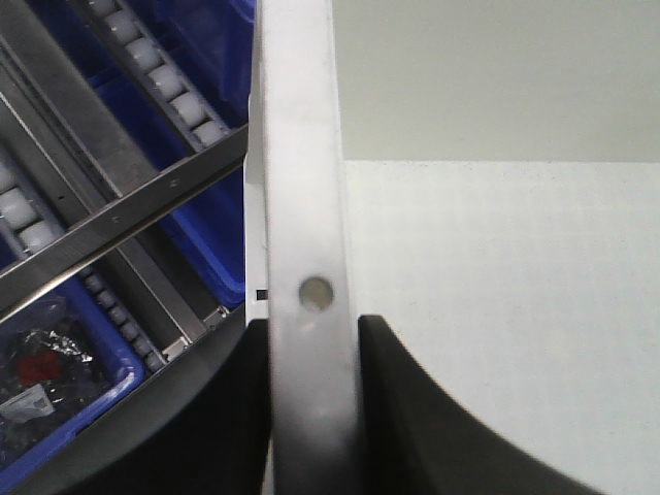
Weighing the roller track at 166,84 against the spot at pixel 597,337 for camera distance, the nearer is the spot at pixel 597,337.
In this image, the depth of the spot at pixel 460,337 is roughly 0.312 m.
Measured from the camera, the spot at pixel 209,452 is 0.068 m away.
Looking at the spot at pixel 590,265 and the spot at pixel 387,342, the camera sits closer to the spot at pixel 387,342.
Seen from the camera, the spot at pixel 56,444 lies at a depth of 0.754 m.
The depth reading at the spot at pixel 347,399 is 0.090 m.
